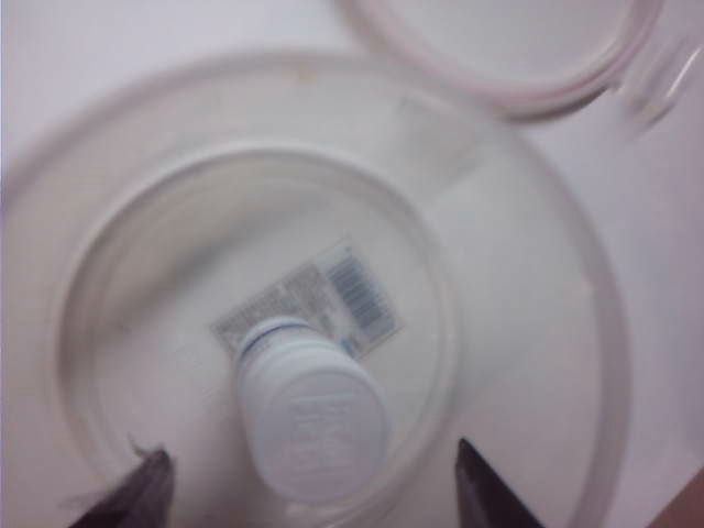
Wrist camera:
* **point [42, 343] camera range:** 15.3 cm
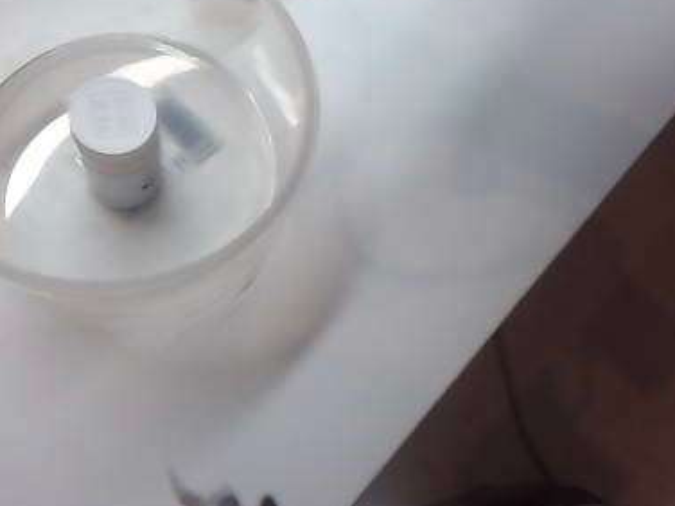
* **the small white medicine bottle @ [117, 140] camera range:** 29.8 cm
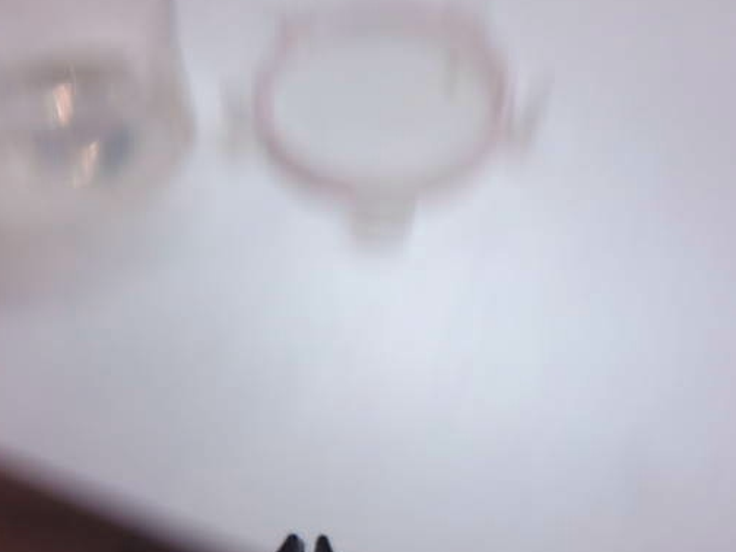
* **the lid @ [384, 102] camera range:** 39.2 cm
